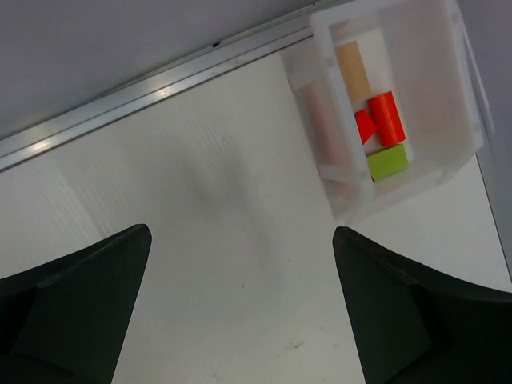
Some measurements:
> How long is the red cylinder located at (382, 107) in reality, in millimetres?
About 55 mm, I think.
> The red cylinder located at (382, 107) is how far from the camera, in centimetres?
It's about 33.4 cm away.
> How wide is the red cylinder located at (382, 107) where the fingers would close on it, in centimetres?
Approximately 2.4 cm.
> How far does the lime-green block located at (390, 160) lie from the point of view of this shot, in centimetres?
That's 34.4 cm.
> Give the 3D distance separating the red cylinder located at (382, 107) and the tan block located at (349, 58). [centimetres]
About 6.3 cm apart.
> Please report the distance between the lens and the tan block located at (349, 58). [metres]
The camera is 0.325 m from the tan block located at (349, 58).
